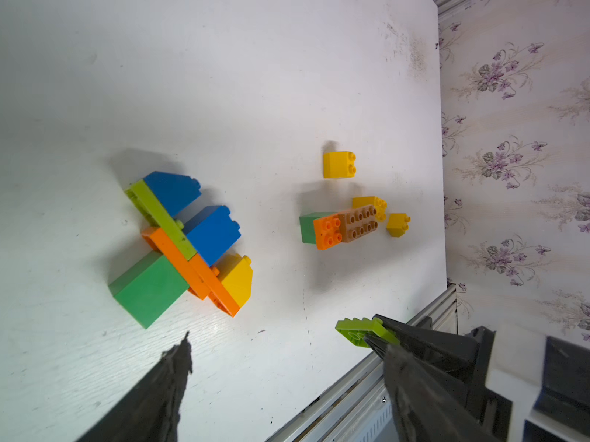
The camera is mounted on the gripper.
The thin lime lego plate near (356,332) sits 10.2 inches from the camera.
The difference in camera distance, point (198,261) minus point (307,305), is -5.2 inches.
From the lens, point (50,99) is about 6.2 inches away.
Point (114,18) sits 7.1 inches from the camera.
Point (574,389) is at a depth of 5.3 inches.
